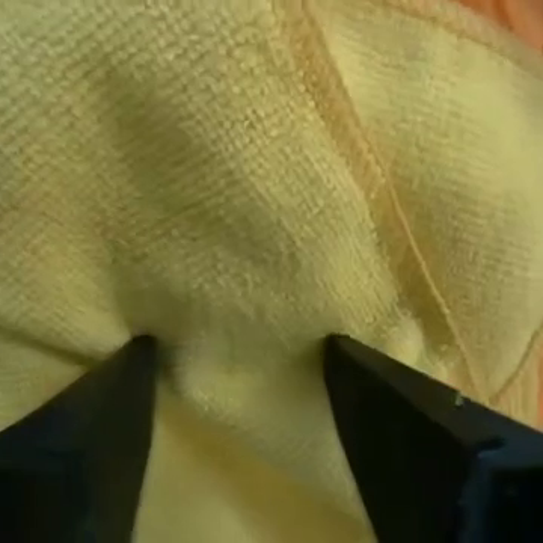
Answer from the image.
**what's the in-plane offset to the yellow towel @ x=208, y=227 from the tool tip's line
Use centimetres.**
Left 0.9 centimeters; up 3.1 centimeters

